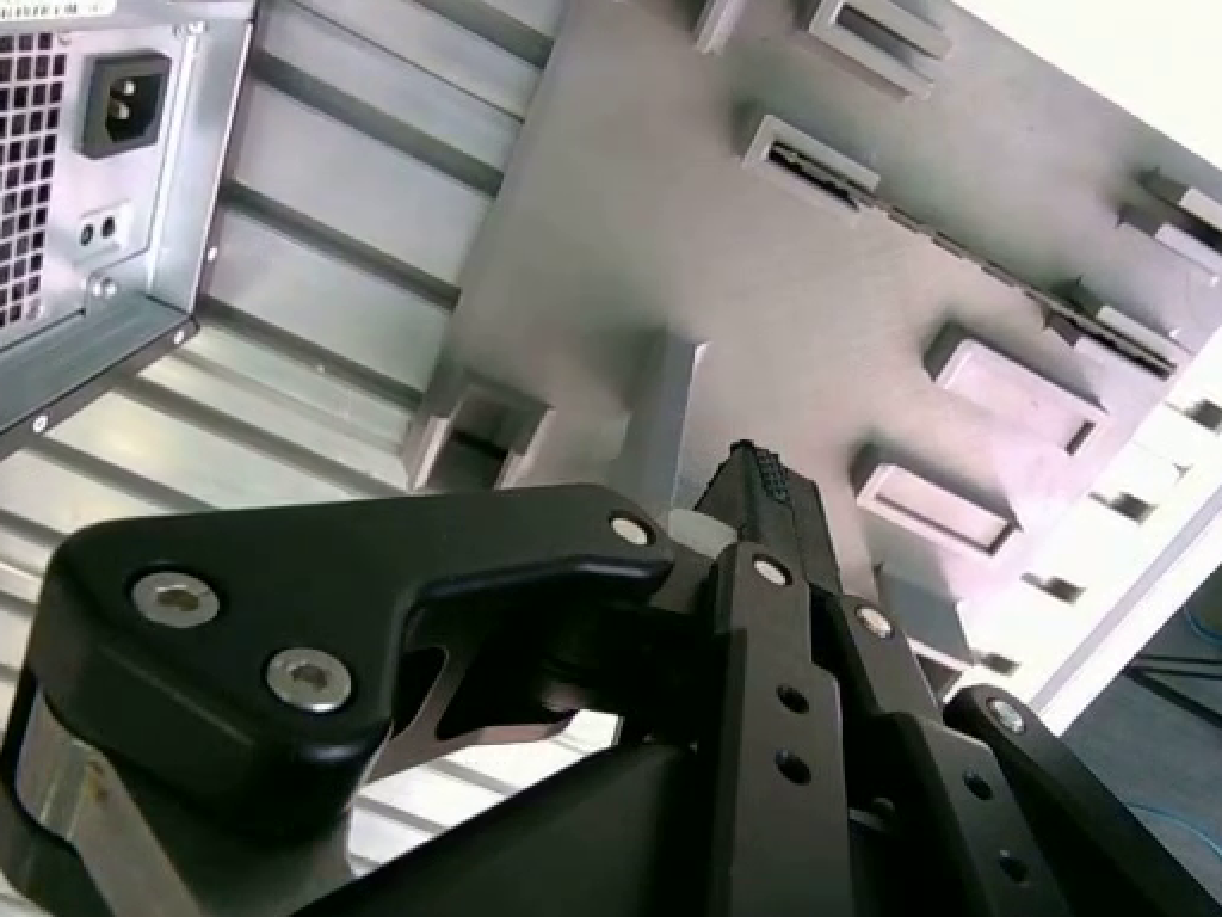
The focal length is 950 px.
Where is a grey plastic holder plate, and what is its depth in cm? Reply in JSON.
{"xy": [643, 225], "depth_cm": 28.6}
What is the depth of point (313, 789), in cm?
7.2
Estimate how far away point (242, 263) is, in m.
0.302
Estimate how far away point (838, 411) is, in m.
0.314
